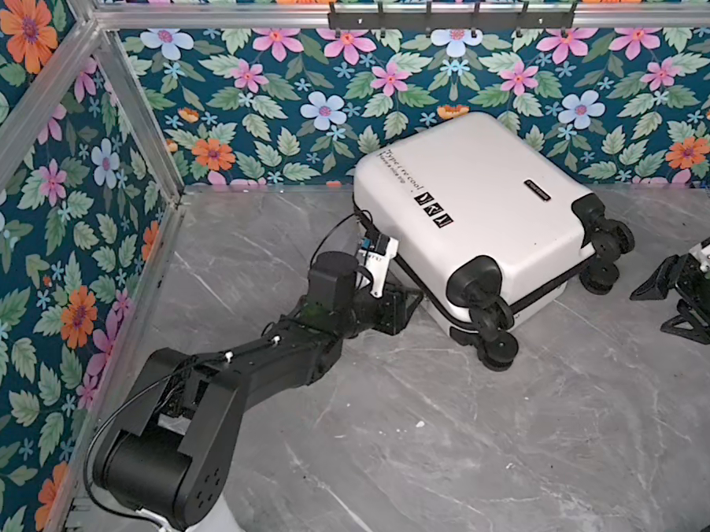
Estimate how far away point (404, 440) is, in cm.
89.2
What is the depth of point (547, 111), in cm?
111.9
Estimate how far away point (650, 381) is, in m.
0.947
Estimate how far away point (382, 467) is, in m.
0.861
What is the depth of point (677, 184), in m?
1.267
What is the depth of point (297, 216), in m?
1.179
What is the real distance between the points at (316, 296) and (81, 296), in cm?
48.2
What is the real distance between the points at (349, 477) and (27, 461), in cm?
46.0
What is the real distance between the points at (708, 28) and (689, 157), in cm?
29.9
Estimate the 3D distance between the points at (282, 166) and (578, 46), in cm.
63.2
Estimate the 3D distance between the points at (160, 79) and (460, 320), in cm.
69.8
